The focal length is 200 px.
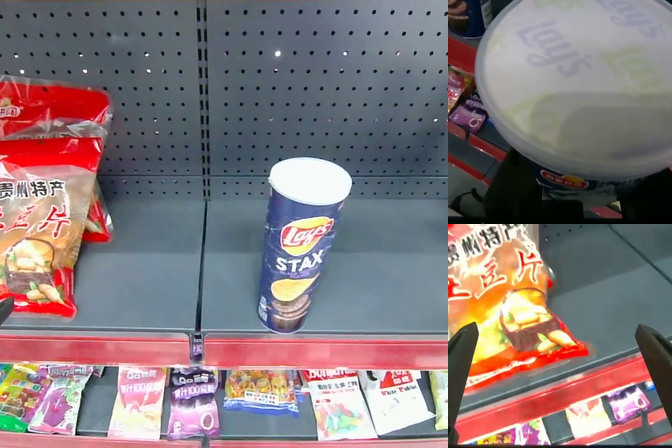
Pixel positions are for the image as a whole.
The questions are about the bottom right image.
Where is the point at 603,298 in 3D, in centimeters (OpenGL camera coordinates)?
(6.5, 5.7, -32.2)

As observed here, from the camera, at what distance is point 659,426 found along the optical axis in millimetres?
935

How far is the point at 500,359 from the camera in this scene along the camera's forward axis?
0.797 ft

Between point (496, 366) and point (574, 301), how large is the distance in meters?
0.156

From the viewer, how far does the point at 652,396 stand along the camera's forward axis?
0.629 m

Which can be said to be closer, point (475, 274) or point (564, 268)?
point (475, 274)

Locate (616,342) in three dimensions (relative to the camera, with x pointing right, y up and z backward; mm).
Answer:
(72, -9, -270)

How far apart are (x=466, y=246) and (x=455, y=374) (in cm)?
22.1

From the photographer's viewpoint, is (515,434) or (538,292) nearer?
(538,292)

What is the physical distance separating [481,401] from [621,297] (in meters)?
0.246

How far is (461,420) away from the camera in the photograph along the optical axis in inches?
9.17

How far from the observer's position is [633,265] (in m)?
0.359

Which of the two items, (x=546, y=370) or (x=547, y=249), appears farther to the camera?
(x=547, y=249)

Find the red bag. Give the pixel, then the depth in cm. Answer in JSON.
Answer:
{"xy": [503, 311], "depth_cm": 23.2}

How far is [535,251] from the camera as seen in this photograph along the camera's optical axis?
9.94 inches

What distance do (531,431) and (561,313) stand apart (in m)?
0.422

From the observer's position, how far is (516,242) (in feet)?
0.812

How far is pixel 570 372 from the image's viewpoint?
0.827ft
